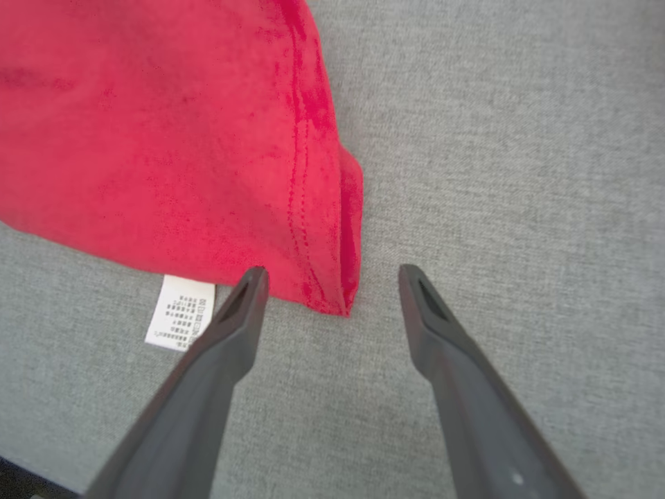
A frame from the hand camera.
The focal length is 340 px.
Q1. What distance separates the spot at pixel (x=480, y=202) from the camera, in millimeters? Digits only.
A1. 134

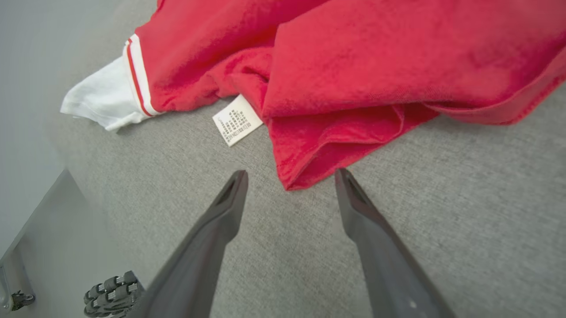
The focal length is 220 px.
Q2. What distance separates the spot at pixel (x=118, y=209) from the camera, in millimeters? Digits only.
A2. 202

